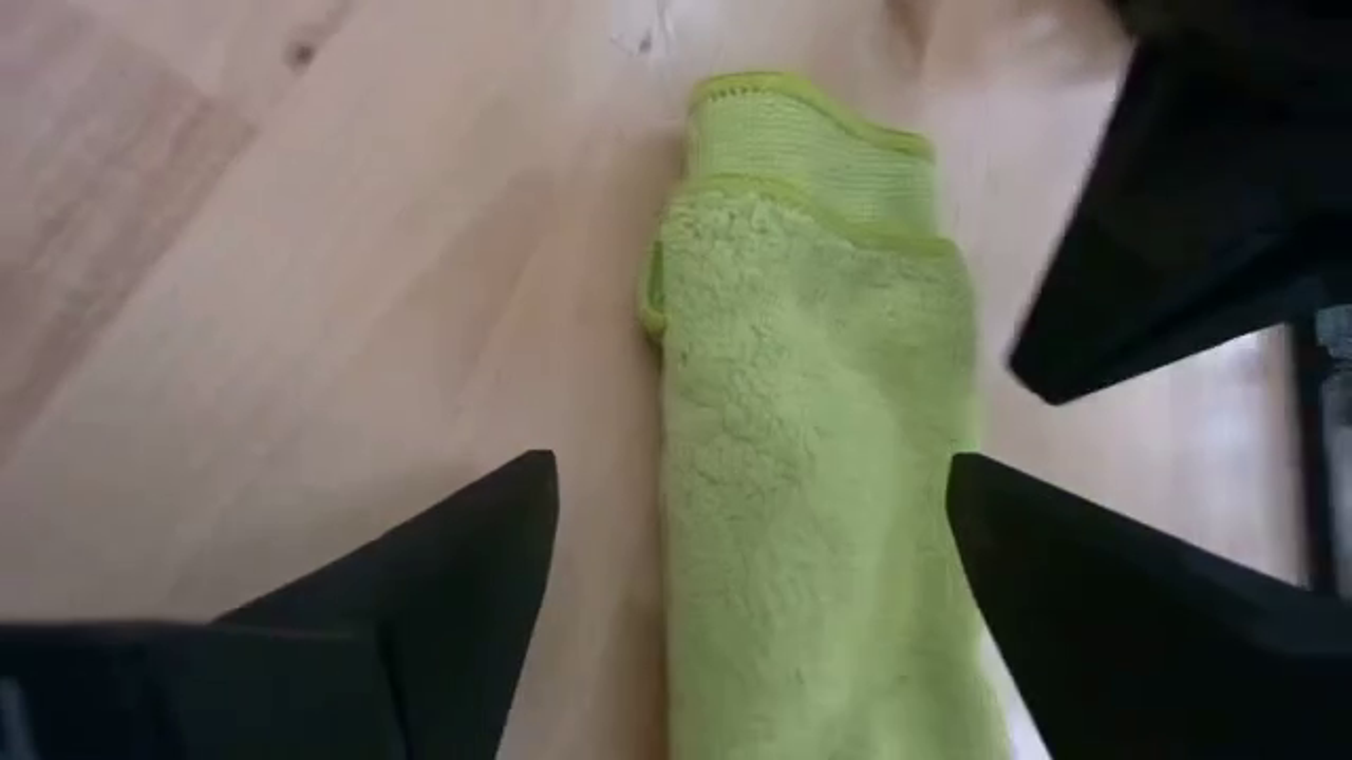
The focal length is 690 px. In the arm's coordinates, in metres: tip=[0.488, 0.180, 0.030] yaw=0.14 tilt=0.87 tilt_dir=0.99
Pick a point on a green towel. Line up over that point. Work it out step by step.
Green towel: pixel (810, 317)
Spot straight below the gripper: (614, 511)
Error right in the image ≈ 0.031 m
Error up in the image ≈ 0.041 m
Image right, in the arm's axes = (cos(yaw), sin(yaw)) = (cos(0.14), sin(0.14)) = (0.990, 0.140)
Image up, in the arm's axes = (-sin(yaw), cos(yaw)) = (-0.140, 0.990)
Move = error right × image right + error up × image up = 0.031 × (0.990, 0.140) + 0.041 × (-0.140, 0.990) = (0.025, 0.045) m
Target = tip + move = (0.488, 0.180) + (0.025, 0.045) = (0.513, 0.225) m
Distance to move = √(0.025² + 0.045²) = 0.051 m
Already lined up (within 0.02 m)? 0.051 ≥ 0.02, so no
